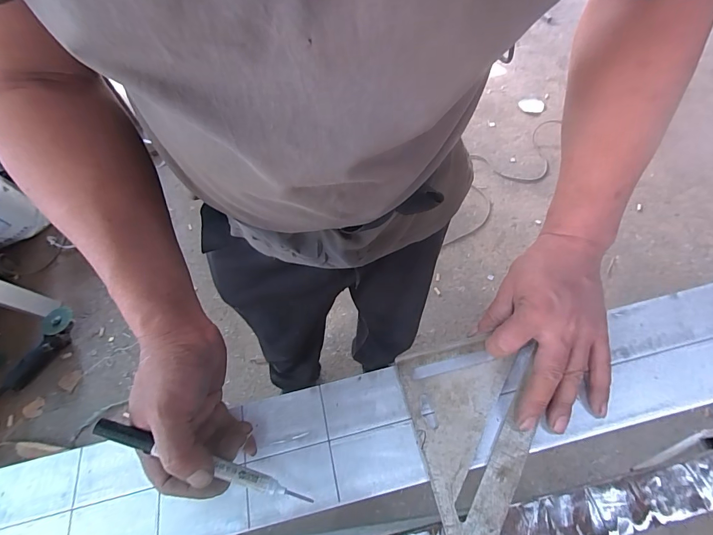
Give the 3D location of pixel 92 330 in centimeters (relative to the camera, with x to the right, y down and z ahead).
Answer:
(-102.0, 24.4, 142.9)

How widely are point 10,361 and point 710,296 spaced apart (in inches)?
78.39

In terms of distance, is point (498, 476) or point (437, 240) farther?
point (437, 240)

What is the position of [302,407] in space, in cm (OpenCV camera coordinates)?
(-5.1, 13.2, 34.9)

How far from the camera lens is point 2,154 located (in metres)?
0.282

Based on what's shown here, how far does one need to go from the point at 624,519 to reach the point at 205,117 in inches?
21.10

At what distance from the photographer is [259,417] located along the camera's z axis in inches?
13.62

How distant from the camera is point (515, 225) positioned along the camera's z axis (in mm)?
1530

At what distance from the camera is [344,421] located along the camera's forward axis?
0.338 m

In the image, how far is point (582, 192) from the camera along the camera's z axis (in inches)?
12.68

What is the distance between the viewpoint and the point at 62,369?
136.3cm

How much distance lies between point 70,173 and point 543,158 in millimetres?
1829

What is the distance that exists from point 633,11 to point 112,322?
1706 millimetres

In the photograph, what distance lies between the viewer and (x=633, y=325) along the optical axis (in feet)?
1.204

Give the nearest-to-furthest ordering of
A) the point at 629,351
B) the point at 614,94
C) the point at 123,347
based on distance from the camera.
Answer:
the point at 614,94
the point at 629,351
the point at 123,347

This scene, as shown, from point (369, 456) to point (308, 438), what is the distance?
0.057 m

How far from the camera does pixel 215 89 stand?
0.734ft

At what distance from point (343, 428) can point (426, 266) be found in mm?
313

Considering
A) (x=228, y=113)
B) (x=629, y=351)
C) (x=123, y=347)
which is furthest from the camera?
(x=123, y=347)

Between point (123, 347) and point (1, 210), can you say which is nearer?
point (123, 347)

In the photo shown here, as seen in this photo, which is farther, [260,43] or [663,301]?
[663,301]

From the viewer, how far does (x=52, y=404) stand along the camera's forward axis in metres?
1.302

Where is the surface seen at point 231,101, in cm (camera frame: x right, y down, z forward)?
(-7.7, -10.1, 22.6)
